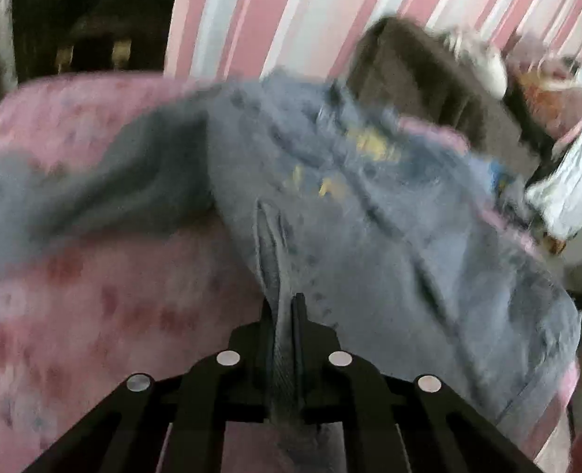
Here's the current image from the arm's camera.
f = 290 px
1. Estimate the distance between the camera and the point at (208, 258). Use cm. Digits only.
23.5
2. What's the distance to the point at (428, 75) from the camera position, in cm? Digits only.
63.0
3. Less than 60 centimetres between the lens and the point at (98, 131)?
yes
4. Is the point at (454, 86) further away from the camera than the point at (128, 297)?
yes
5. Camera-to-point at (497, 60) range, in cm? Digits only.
60.9
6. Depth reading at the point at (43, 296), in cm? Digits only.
15.9
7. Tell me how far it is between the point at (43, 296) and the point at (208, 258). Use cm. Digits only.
14.7
